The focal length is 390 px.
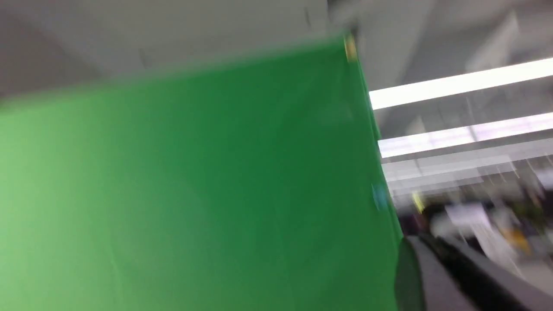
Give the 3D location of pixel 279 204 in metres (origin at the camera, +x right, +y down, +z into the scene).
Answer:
(-0.003, 0.029, 0.267)

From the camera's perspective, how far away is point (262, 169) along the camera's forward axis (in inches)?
10.74

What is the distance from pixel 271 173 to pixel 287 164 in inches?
0.51

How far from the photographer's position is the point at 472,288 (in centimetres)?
8.6

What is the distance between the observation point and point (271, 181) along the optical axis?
0.271 metres

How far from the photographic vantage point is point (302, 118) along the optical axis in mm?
274

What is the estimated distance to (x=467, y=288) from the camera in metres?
0.086

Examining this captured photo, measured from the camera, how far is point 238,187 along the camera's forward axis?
10.79 inches

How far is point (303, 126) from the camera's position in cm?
27.3

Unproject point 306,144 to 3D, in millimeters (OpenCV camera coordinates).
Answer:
(15, -13, 271)

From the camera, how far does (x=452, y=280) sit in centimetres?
8.8

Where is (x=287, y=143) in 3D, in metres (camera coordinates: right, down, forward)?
(0.002, -0.014, 0.273)

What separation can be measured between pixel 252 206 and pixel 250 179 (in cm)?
1.8

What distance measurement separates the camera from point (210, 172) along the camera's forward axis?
279 millimetres
